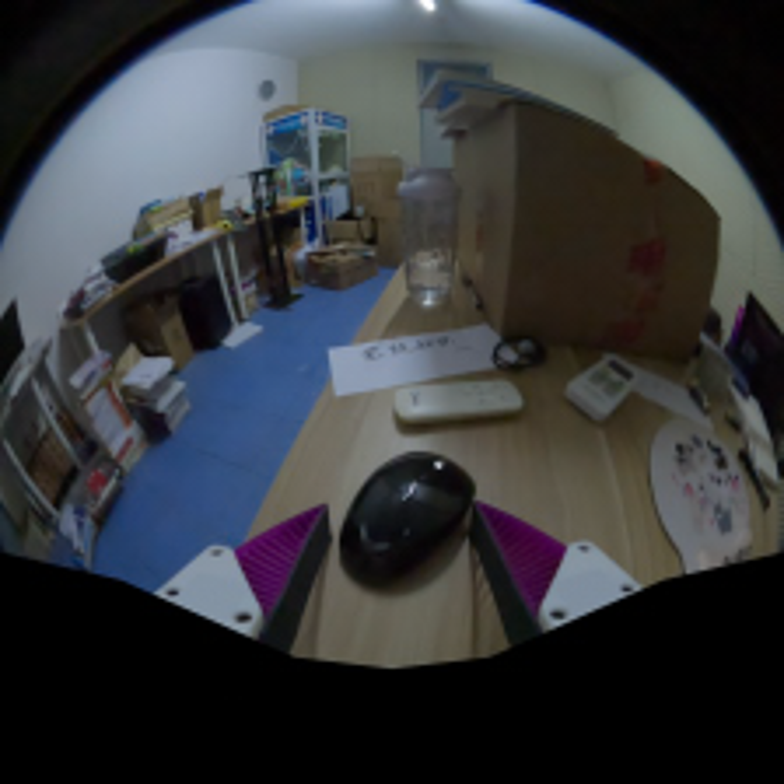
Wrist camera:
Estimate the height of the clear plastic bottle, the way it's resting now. approx. 20.4 centimetres
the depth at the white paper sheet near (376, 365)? approx. 34.3 centimetres
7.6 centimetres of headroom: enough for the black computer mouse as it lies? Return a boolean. true
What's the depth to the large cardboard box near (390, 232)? approx. 285.2 centimetres
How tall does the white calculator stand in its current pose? approx. 1.8 centimetres
